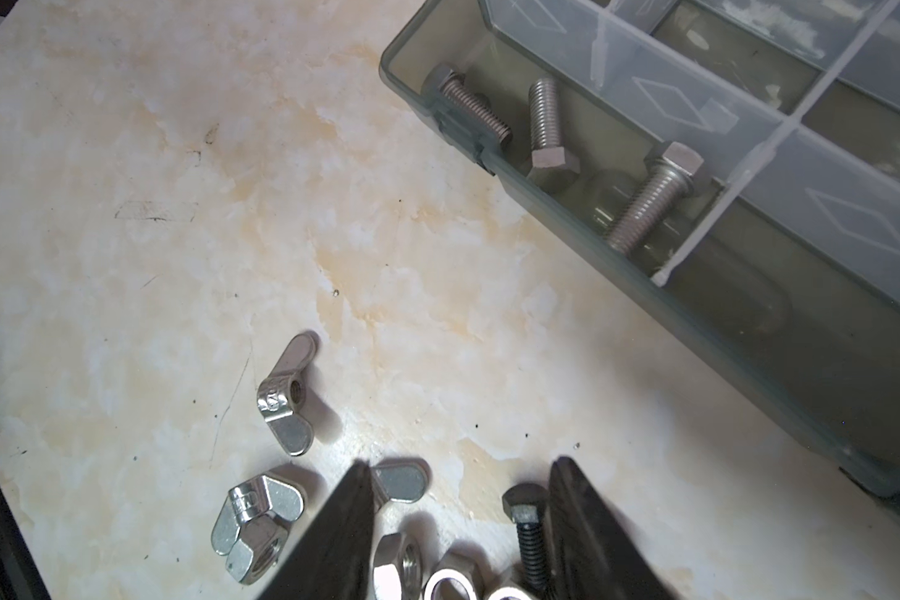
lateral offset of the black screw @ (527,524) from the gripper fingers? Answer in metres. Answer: right by 0.029 metres
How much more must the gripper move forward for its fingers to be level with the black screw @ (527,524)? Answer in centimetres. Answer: 4.0 centimetres
